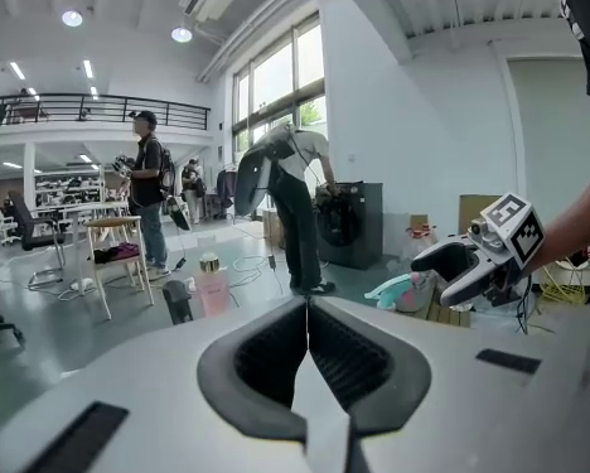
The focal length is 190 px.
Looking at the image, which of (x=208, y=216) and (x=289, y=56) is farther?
(x=208, y=216)

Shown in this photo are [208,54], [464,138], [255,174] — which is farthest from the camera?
[208,54]

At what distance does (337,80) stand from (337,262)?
2.70 metres

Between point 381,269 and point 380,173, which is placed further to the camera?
point 380,173

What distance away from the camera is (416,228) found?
2.08 m

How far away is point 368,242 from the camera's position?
1.92 m

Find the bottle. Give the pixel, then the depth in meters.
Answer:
(390,291), 0.292 meters

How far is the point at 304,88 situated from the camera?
9.957ft

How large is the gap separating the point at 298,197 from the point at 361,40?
2732 millimetres

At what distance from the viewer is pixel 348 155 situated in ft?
8.26

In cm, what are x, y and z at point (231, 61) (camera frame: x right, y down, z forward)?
(-205.4, -519.3, 418.0)

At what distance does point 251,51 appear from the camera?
369.3 cm

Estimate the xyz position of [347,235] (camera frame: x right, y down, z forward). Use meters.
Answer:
(0.556, -0.006, 1.990)

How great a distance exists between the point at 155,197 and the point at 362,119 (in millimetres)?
2721

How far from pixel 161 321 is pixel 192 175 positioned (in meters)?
4.66

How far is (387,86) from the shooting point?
1828mm

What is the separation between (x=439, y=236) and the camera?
1.94 metres

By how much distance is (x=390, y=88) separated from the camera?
1822 millimetres
